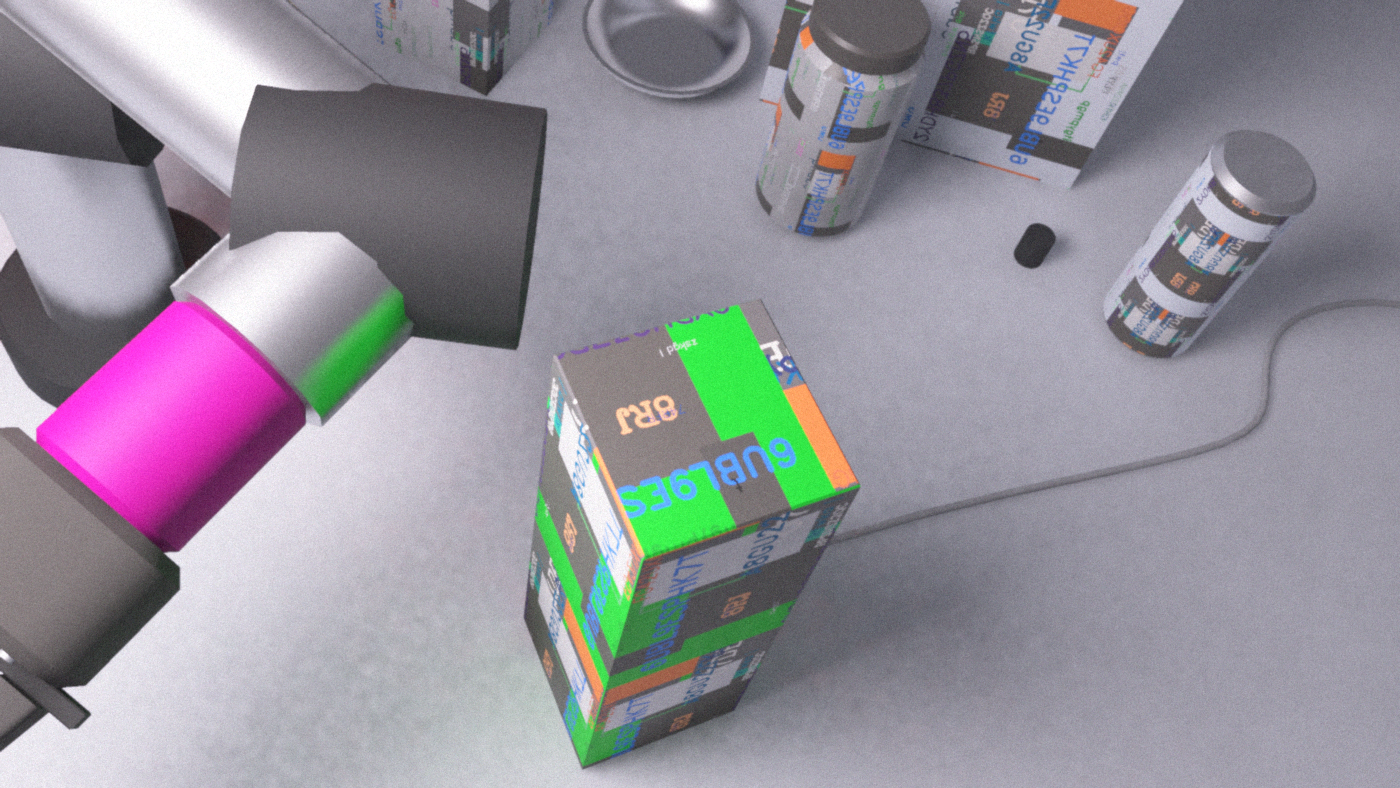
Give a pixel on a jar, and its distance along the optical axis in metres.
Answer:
[840,111], 0.648 metres

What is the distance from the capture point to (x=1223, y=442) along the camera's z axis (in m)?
0.702

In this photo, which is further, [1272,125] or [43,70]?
[1272,125]

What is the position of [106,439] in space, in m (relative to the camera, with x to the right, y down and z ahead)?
(-0.170, 0.013, 0.377)

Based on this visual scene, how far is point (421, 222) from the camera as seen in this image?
404mm

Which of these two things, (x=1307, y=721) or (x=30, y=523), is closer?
(x=30, y=523)

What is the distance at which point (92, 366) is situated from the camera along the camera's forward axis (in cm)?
58.7

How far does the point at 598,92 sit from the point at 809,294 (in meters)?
0.178

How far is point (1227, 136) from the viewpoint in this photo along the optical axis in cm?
63.8

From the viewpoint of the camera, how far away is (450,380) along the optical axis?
65.3 centimetres

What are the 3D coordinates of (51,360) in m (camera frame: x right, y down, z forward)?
(-0.289, -0.015, 0.586)

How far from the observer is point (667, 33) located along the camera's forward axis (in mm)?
797

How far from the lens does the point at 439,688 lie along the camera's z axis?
572 millimetres

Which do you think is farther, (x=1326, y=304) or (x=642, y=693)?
(x=1326, y=304)

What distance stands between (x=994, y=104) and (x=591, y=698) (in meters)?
0.426

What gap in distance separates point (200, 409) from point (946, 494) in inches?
15.38

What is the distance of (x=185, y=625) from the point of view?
0.569 m

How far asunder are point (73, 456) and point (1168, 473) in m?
0.530
